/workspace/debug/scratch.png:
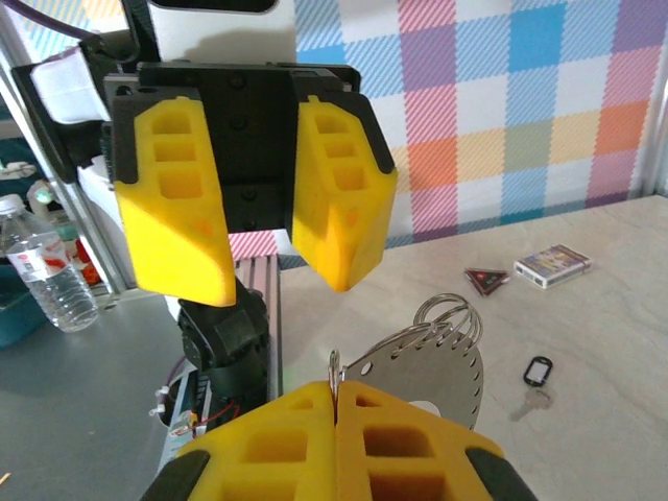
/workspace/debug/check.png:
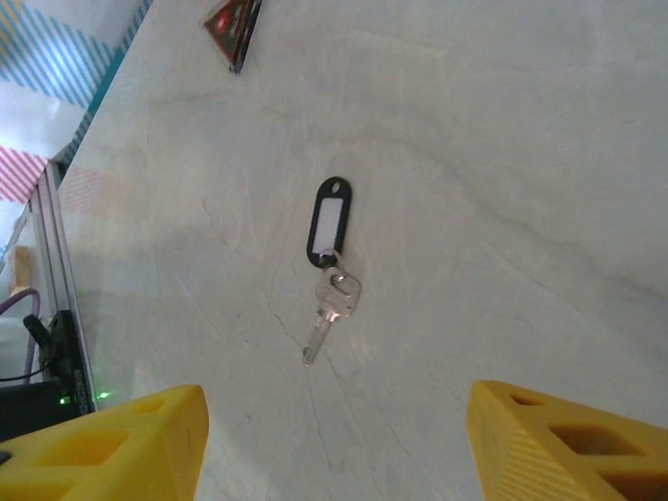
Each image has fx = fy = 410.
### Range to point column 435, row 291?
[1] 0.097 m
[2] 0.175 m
[2] 0.175 m

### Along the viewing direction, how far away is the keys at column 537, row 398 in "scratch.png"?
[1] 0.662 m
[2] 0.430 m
[2] 0.430 m

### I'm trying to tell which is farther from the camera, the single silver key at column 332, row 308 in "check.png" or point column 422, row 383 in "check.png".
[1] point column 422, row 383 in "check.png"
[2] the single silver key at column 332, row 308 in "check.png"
[2] the single silver key at column 332, row 308 in "check.png"

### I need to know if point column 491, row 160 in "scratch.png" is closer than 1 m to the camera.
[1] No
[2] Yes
[2] Yes

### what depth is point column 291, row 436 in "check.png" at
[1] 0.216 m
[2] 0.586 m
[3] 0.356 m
[1] 0.216 m

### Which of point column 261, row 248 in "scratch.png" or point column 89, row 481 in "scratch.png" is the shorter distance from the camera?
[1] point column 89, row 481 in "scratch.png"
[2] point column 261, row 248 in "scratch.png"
[1] point column 89, row 481 in "scratch.png"

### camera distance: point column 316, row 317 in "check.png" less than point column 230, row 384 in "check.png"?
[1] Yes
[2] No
[1] Yes

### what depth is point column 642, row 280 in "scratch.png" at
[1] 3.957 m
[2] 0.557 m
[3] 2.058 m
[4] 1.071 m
[2] 0.557 m

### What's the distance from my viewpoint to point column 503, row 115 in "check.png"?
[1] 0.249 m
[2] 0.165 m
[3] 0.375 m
[2] 0.165 m

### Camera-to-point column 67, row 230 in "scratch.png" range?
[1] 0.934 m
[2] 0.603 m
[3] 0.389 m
[1] 0.934 m

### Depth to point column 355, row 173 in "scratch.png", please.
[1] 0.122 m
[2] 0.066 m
[1] 0.122 m

